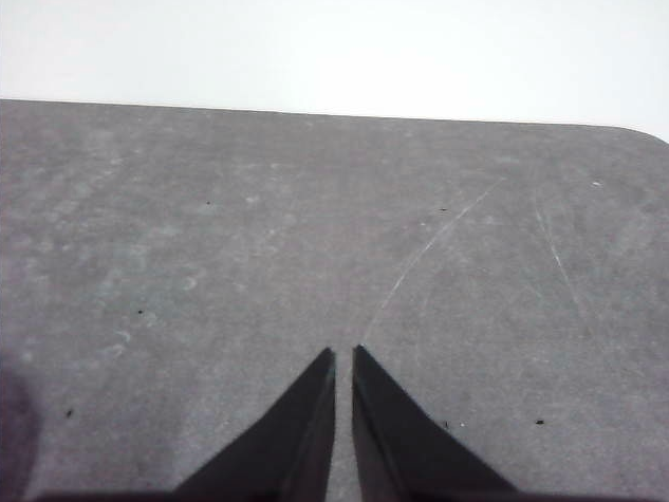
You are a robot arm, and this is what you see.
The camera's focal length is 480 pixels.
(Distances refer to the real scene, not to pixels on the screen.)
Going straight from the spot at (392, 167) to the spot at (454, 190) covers 8.2 centimeters.
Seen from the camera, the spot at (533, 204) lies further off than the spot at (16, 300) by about 17.2 centimeters.
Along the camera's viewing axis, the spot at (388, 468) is 7.5 centimeters out.
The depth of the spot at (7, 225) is 39.5 centimeters.
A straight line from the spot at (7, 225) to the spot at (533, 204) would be 48.4 centimeters long.
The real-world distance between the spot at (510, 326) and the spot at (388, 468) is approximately 28.0 centimeters.
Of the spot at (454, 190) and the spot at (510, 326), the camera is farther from the spot at (454, 190).
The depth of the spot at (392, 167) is 55.1 centimeters.
